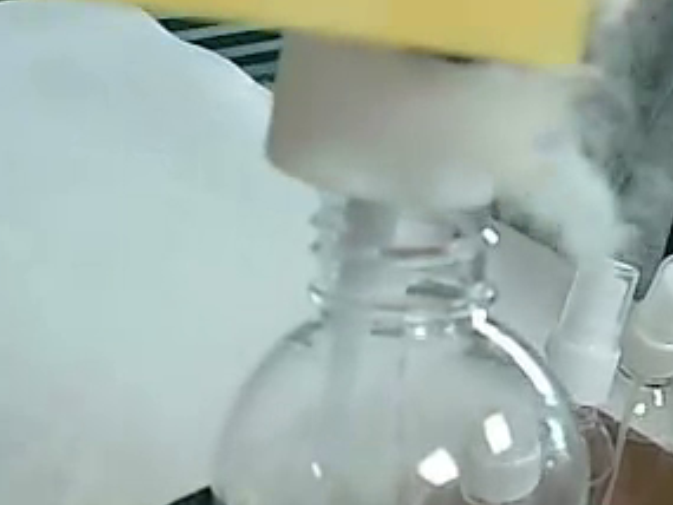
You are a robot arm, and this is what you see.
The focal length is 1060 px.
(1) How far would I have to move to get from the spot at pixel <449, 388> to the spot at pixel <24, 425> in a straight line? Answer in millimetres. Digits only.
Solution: 330
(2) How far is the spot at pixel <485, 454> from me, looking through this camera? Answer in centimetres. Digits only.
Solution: 12
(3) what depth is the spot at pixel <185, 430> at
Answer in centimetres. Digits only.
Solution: 43
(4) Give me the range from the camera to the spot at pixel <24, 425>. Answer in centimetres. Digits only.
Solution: 41
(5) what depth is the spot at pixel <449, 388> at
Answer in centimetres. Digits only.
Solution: 12
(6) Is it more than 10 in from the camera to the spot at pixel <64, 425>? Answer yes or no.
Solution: yes
